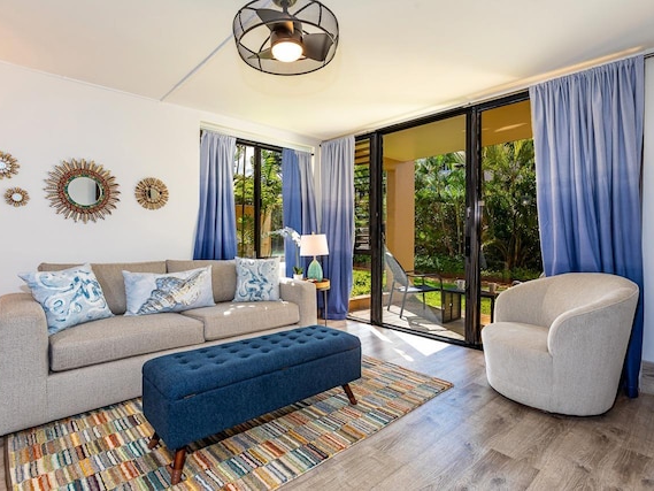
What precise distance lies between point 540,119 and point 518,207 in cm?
82

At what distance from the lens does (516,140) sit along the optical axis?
3598mm

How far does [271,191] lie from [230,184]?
30.4 inches

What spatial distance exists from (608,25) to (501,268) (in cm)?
210

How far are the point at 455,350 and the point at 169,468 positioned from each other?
2784 millimetres

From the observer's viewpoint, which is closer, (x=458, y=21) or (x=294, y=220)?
(x=458, y=21)

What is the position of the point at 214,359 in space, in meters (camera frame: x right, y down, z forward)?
(-0.61, 0.62, 1.99)

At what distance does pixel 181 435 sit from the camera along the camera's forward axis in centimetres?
170

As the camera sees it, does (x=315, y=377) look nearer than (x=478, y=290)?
Yes

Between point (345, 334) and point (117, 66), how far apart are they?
9.14ft

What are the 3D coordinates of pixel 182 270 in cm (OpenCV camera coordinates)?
(-136, 24, 343)

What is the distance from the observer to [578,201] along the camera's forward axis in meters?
2.87

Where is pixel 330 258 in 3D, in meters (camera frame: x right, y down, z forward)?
(0.04, 0.17, 5.01)

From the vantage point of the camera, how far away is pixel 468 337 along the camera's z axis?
12.4 ft

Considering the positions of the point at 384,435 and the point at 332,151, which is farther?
the point at 332,151

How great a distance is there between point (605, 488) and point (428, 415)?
35.6 inches

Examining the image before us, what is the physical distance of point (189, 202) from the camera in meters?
4.02

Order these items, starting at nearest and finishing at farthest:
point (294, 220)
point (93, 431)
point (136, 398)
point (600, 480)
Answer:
point (600, 480), point (93, 431), point (136, 398), point (294, 220)

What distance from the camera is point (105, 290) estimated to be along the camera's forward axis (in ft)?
9.78

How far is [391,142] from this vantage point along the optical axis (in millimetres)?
4661

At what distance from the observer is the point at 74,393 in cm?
225

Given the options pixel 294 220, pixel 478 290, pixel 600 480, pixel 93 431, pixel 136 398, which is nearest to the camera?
pixel 600 480

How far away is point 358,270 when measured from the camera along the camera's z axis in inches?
197
